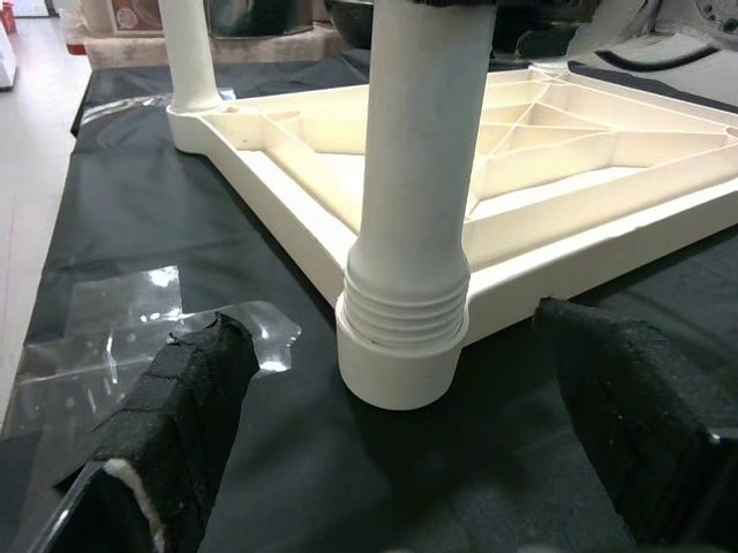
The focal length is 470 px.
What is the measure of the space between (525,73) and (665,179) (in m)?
0.29

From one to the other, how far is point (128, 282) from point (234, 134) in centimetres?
18.3

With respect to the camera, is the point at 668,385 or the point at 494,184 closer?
the point at 668,385

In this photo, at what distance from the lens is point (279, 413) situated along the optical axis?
194 mm

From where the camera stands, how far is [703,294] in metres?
0.27

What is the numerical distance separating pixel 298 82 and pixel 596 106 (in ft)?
1.28

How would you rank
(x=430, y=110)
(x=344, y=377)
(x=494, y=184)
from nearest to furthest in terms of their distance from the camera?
(x=430, y=110)
(x=344, y=377)
(x=494, y=184)

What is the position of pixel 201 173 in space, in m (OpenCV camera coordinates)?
(-0.143, -0.085, 0.389)

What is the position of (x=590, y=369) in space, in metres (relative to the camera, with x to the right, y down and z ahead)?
(0.039, 0.017, 0.083)

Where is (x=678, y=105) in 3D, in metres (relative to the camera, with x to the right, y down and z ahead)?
(0.276, -0.153, 0.415)

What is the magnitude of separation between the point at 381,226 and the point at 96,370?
15.5cm

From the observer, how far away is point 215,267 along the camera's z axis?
0.28 m

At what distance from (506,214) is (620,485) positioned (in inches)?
6.37

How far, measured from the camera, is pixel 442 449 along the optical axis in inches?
7.18

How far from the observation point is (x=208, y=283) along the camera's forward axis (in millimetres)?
266

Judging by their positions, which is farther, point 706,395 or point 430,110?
point 430,110

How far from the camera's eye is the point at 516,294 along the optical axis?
0.21 metres

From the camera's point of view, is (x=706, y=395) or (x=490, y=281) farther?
(x=490, y=281)

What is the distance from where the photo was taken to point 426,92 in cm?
12.0

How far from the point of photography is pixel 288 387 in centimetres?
20.5

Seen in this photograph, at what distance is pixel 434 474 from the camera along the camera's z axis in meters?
0.17

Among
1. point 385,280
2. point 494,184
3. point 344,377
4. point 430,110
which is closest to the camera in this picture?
point 430,110

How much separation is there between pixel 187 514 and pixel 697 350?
0.25 meters
